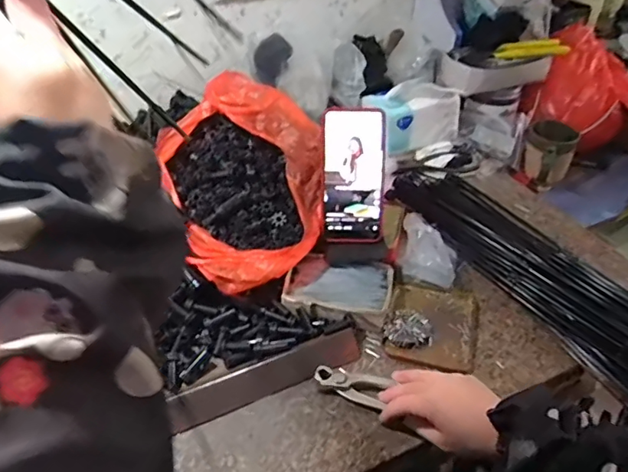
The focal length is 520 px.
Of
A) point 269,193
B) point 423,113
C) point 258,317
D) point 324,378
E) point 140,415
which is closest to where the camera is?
point 140,415

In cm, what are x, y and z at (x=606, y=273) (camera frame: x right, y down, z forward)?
(38.9, 5.0, 69.6)

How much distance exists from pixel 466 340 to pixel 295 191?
0.28m

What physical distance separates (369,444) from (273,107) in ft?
1.42

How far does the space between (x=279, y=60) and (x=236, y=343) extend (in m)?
0.46

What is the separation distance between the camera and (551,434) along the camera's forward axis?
0.41m

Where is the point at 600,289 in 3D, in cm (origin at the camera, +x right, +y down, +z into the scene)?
(35.5, 6.6, 64.7)

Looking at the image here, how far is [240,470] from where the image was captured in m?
0.50

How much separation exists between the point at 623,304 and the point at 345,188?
1.188 ft

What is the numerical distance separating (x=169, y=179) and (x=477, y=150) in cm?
54.1

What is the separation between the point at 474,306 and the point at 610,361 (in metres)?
0.16

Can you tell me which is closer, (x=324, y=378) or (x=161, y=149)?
(x=324, y=378)

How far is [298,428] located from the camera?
540 millimetres

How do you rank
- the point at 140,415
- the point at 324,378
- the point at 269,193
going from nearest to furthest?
the point at 140,415 → the point at 324,378 → the point at 269,193

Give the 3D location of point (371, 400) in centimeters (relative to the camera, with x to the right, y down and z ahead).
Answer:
(6.1, 17.4, 55.5)

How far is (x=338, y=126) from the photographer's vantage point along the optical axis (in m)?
0.64

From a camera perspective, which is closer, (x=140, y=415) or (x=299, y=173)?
(x=140, y=415)

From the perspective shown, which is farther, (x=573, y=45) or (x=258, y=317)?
(x=573, y=45)

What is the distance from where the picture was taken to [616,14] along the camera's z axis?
3.736ft

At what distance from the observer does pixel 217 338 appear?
0.61 meters

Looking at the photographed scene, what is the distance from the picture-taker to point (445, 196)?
782 millimetres

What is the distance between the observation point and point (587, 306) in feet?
2.01

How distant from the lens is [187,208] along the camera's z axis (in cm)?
66.3
